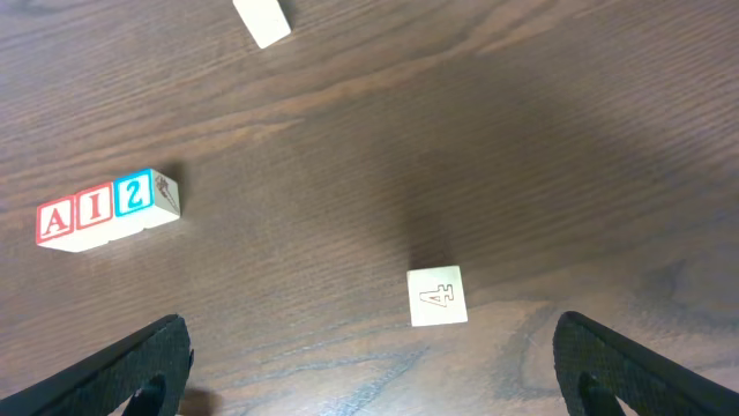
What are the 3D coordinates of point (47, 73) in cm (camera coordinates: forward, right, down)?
(34.6, -29.7, -12.4)

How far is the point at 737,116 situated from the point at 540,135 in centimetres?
11.8

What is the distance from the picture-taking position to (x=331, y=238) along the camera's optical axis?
0.836 feet

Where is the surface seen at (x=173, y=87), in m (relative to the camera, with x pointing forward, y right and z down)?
(0.317, -0.164, -0.101)

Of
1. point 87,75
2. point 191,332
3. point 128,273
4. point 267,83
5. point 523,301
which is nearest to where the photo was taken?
point 523,301

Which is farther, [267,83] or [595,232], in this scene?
[267,83]

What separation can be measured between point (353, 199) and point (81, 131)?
0.823 feet

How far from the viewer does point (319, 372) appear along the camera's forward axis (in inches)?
9.09

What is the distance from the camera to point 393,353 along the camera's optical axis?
227 millimetres

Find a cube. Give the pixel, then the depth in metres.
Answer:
(57, 217), 0.260 metres

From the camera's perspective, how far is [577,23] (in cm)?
27.3

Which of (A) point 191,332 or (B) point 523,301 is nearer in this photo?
(B) point 523,301

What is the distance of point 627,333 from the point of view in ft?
0.69

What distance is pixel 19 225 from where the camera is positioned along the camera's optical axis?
30.1cm

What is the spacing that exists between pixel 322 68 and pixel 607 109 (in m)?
0.21

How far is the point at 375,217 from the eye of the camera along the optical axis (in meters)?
0.25

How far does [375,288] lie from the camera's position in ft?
0.79

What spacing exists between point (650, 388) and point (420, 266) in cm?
18.0
